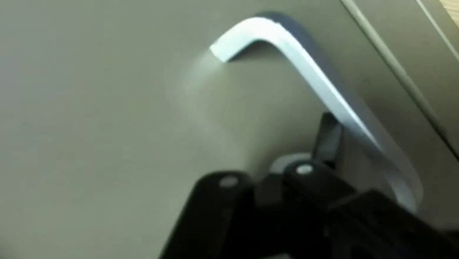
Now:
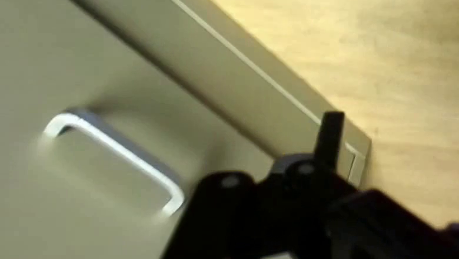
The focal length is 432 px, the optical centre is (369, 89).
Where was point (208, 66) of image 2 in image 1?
[400, 17]
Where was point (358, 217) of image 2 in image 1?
on the gripper
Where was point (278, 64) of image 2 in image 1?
out of view
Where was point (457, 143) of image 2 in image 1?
out of view
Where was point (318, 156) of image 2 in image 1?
on the gripper
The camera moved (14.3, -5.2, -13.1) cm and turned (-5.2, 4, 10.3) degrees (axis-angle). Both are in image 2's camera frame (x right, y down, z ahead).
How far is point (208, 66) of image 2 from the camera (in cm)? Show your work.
In image 1: (400, 17)
Lens distortion: small
Corrected for the turn = (400, 17) rotated by (5.2, -4, -10.3) degrees = (353, -25)
Disparity in x = 353 - 208 = 145 px
Pixels from centre = 353 - 369 = -16 px
Depth = (focal length * move right - pixels from centre * move ahead) / disparity = (432 * 14.3 - (-16) * (-13.1)) / 145 = (6177.6 - 209.6) / 145 = 5968 / 145 = 41.2 cm
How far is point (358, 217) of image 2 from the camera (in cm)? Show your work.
In image 1: it moves with the camera, so can't triangulate
Estimated depth: about 9.0 cm
